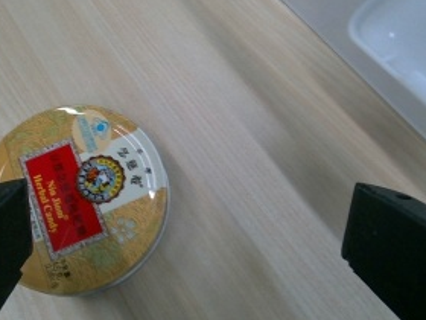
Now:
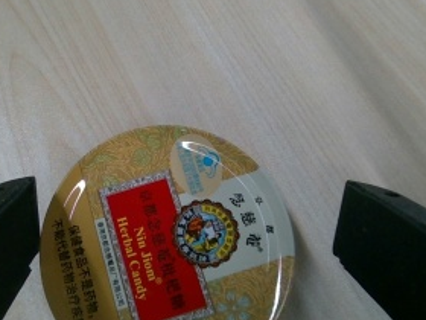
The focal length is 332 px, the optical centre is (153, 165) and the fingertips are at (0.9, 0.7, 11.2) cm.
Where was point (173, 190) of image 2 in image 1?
[75, 151]
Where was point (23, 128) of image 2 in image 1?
out of view
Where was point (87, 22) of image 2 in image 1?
[16, 41]
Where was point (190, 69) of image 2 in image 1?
[100, 69]
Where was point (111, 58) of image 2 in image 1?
[36, 67]
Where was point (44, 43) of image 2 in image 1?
out of view
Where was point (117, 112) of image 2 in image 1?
[42, 106]
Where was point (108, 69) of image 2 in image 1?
[34, 75]
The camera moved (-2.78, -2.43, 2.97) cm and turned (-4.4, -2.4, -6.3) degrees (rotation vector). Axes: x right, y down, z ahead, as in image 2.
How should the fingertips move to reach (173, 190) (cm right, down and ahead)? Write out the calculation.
Same point in image 1: (75, 151)
Lens distortion: small
Corrected for the turn = (75, 151) rotated by (4.4, 2.4, 6.3) degrees = (92, 118)
Shift in x = 92 - 173 = -81 px
Pixels from centre = 92 - 153 = -61 px
Depth = (focal length · move right - pixels from centre · move ahead) / shift = (332 · (-2.78) - (-61) · 2.97) / (-81) = (-922.96 - (-181.17)) / (-81) = -741.79 / (-81) = 9.2 cm
Right of the camera = (x - centre x) · depth / focal length = (173 - 153) · 9.2 / 332 = 0.6 cm
Down from the camera = (y - centre y) · depth / focal length = (190 - 165) · 9.2 / 332 = 0.7 cm
Offset = (right, down, depth) - fingertips = (0.6, 0.7, 9.2) - (0.9, 0.7, 11.2) = (-0.3, 0.0, -2.0) cm
Between the fingers? yes
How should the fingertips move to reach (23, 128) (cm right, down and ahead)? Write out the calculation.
Same point in image 1: out of view, so can't triangulate
Estimated depth ≈ 12.6 cm
Right of the camera = (x - centre x) · depth / focal length = (23 - 153) · 12.6 / 332 = -4.9 cm
Down from the camera = (y - centre y) · depth / focal length = (128 - 165) · 12.6 / 332 = -1.4 cm
Offset = (right, down, depth) - fingertips = (-4.9, -1.4, 12.6) - (0.9, 0.7, 11.2) = (-5.8, -2.1, 1.4) cm
Between the fingers? no
